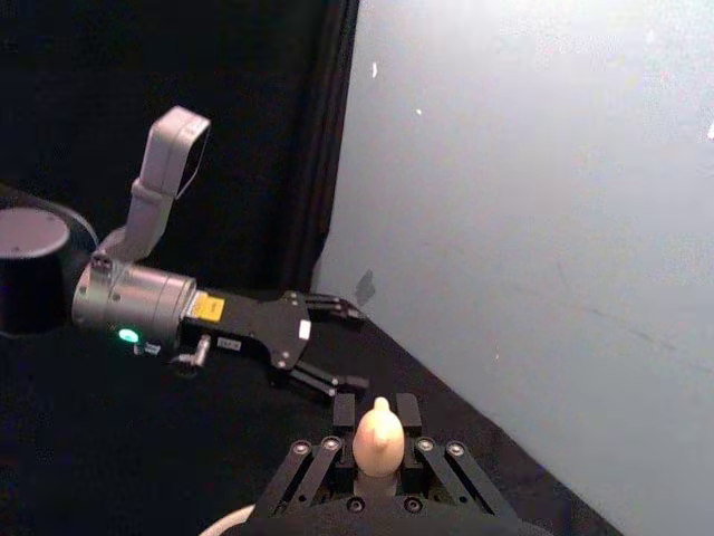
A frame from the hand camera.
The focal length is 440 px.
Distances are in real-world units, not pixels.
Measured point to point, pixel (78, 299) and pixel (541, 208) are 46 centimeters apart.
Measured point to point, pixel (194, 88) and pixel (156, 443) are 70 centimeters apart.
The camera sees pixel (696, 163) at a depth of 37 centimeters.
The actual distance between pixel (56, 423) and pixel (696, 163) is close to 60 centimeters.
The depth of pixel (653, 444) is 39 centimeters.
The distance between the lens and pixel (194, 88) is 86 centimeters.
